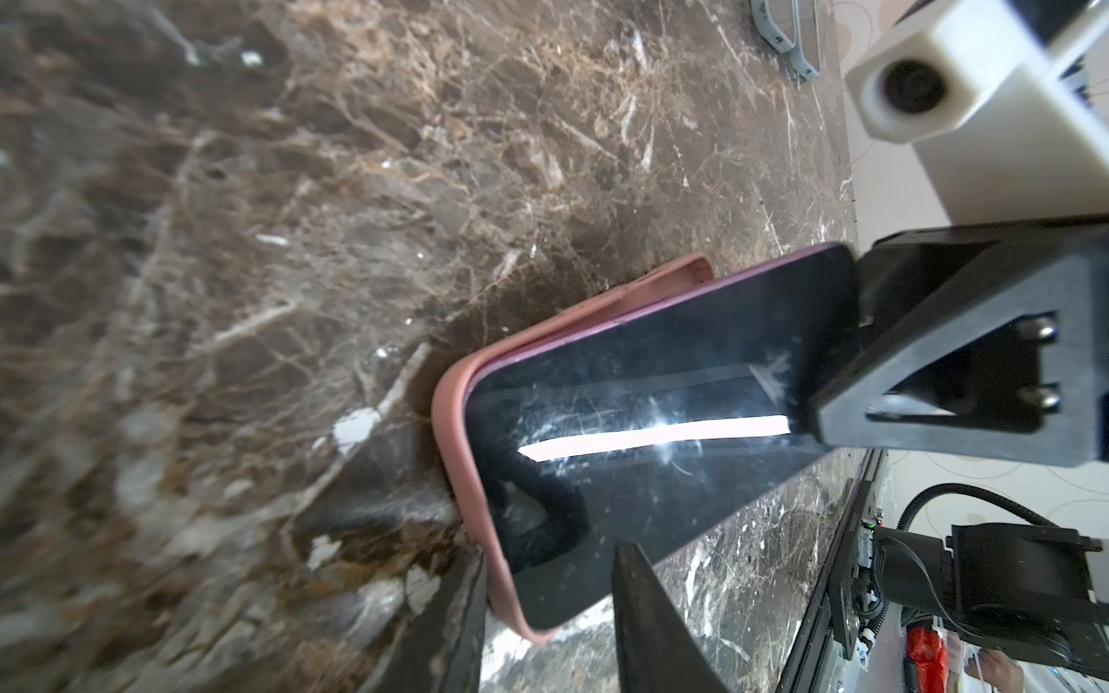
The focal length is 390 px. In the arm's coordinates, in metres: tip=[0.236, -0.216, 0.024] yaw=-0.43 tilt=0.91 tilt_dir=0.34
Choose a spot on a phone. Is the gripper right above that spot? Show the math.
Phone: at (630, 432)
Where the gripper would land: (537, 567)
Offset right in the picture ~ 0.026 m
Offset up in the picture ~ 0.030 m
Picture right, in the arm's axes = (cos(yaw), sin(yaw)) = (cos(-0.43), sin(-0.43)) = (0.909, -0.417)
Picture up, in the arm's axes = (-sin(yaw), cos(yaw)) = (0.417, 0.909)
Move = offset right * picture right + offset up * picture up = 0.026 * (0.909, -0.417) + 0.030 * (0.417, 0.909) = (0.036, 0.016) m
Target = tip + move = (0.236, -0.216) + (0.036, 0.016) = (0.272, -0.200) m
Distance to move = sqrt(0.036**2 + 0.016**2) = 0.039 m
Lined up (within 0.02 m)? 0.039 >= 0.02, so no
